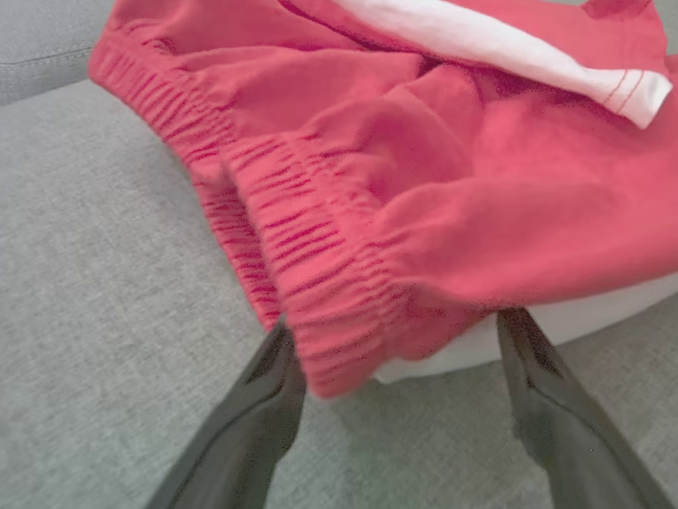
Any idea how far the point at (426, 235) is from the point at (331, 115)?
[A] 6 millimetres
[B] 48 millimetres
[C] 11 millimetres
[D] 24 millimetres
B
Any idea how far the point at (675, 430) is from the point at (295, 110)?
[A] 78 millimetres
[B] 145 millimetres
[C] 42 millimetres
B
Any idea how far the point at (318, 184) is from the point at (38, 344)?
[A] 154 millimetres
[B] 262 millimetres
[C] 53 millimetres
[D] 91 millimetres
D
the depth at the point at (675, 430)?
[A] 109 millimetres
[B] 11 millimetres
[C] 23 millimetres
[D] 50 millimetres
A
